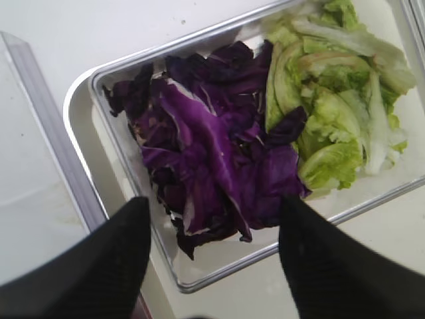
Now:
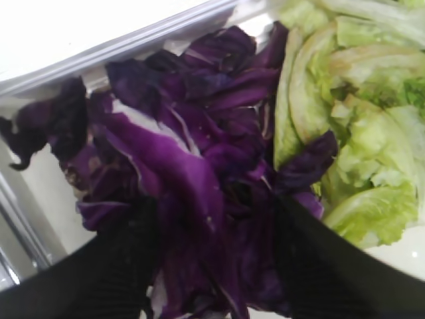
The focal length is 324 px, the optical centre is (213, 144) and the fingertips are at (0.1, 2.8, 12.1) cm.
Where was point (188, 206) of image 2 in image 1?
[208, 149]
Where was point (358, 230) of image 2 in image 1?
[323, 175]
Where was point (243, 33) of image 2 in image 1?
[245, 46]
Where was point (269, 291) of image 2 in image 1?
[262, 211]
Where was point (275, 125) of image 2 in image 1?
[265, 103]
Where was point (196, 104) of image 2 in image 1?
[215, 84]
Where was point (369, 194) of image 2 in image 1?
[329, 148]
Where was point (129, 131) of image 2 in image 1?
[175, 96]
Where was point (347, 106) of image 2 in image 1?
[310, 88]
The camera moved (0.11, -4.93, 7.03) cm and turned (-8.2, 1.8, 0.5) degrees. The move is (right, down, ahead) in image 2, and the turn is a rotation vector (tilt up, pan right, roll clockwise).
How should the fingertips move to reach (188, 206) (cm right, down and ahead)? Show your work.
Same point in image 1: (208, 149)
Lens distortion: small
Corrected for the turn = (208, 149) rotated by (8.2, -1.8, -0.5) degrees = (198, 102)
Disparity in y = 102 − 206 = -104 px
Pixels from centre = 102 − 144 = -42 px
Depth = (focal length × move down − pixels from centre × move ahead) / disparity = (324 × (-4.93) − (-42) × 7.03) / (-104) = (-1597.32 − (-295.26)) / (-104) = -1302.06 / (-104) = 12.5 cm
Right of the camera = (x − centre x) × depth / focal length = (188 − 213) × 12.5 / 324 = -1.0 cm
Down from the camera = (y − centre y) × depth / focal length = (206 − 144) × 12.5 / 324 = 2.4 cm
Offset = (right, down, depth) − fingertips = (-1.0, 2.4, 12.5) − (0.1, 2.8, 12.1) = (-1.1, -0.4, 0.4) cm
Between the fingers? maybe
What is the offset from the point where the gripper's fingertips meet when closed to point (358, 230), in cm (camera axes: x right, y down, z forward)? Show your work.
Same point in image 1: (323, 175)
Lens distortion: small
Corrected for the turn = (323, 175) rotated by (8.2, -1.8, -0.5) degrees = (311, 128)
Disparity in y = 128 − 230 = -102 px
Pixels from centre = 128 − 144 = -16 px
Depth = (focal length × move down − pixels from centre × move ahead) / disparity = (324 × (-4.93) − (-16) × 7.03) / (-102) = (-1597.32 − (-112.48)) / (-102) = -1484.84 / (-102) = 14.6 cm
Right of the camera = (x − centre x) × depth / focal length = (358 − 213) × 14.6 / 324 = 6.5 cm
Down from the camera = (y − centre y) × depth / focal length = (230 − 144) × 14.6 / 324 = 3.9 cm
Offset = (right, down, depth) − fingertips = (6.5, 3.9, 14.6) − (0.1, 2.8, 12.1) = (6.4, 1.1, 2.5) cm
Between the fingers? no
